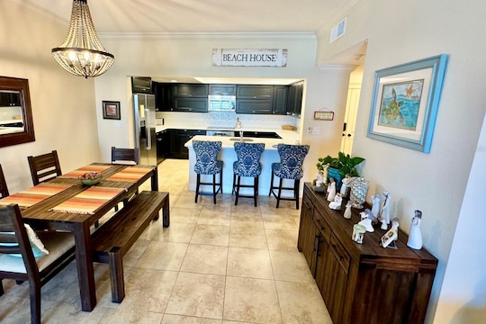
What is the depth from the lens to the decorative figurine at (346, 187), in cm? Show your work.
Edge pixels: (347, 174), (343, 197)
True size across the line of sight ≈ 20.5 cm
Size in pixels = sqrt((347 - 343)^2 + (197 - 174)^2) = 23 px
Focal length ≈ 230 px
Depth = focal length * true size / size in pixels = 230 * 20.5 / 23 = 205.0 cm
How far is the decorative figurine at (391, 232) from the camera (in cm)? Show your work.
Edge pixels: (398, 221), (381, 246)
True size across the line of sight ≈ 18.2 cm
Size in pixels = sqrt((398 - 381)^2 + (246 - 221)^2) = 30 px
Depth = focal length * true size / size in pixels = 230 * 18.2 / 30 = 139.5 cm
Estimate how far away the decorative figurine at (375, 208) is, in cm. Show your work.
Edge pixels: (375, 194), (375, 219)
True size across the line of sight ≈ 18.8 cm
Size in pixels = 219 - 194 = 25 px
Depth = focal length * true size / size in pixels = 230 * 18.8 / 25 = 173.0 cm
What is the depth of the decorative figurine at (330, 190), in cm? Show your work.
Edge pixels: (331, 177), (330, 202)
True size across the line of sight ≈ 21.5 cm
Size in pixels = sqrt((331 - 330)^2 + (202 - 177)^2) = 25 px
Depth = focal length * true size / size in pixels = 230 * 21.5 / 25 = 197.8 cm
